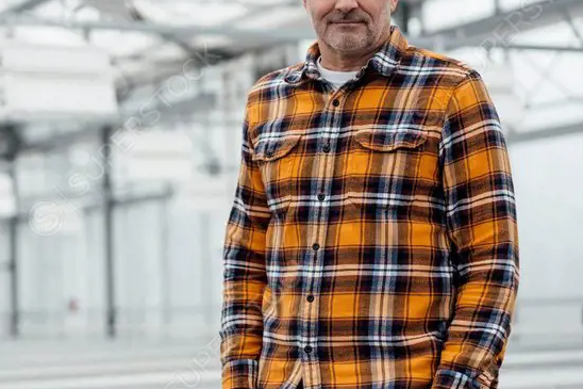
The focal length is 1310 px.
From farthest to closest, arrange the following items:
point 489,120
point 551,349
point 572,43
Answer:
point 572,43, point 551,349, point 489,120

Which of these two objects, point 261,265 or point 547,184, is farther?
point 547,184

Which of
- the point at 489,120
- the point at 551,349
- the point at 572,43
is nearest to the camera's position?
the point at 489,120

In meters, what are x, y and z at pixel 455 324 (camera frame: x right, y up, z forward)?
(0.22, -0.18, 1.80)

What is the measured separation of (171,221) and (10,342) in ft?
19.7

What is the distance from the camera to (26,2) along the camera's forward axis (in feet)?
45.4

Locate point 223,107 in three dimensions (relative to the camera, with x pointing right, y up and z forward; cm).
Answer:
(-80, 103, 1543)

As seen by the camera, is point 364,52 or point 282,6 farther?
point 282,6

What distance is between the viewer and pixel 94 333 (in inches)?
700

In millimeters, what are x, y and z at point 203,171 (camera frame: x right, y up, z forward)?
(-1037, 276, 15464)

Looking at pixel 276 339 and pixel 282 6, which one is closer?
pixel 276 339

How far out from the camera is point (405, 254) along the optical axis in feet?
6.02

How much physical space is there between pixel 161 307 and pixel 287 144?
1468 cm

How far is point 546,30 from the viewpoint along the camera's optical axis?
37.1 feet

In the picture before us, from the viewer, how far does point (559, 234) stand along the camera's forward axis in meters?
11.2

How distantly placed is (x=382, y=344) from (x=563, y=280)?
31.4ft

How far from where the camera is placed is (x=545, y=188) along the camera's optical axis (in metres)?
11.3

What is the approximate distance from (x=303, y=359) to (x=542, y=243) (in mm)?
9710

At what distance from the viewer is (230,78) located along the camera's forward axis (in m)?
15.2

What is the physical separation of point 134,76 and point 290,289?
14.8 meters

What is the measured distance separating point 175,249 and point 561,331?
7.54 metres

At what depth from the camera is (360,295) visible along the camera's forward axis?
6.02ft

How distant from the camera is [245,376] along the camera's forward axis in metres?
1.93
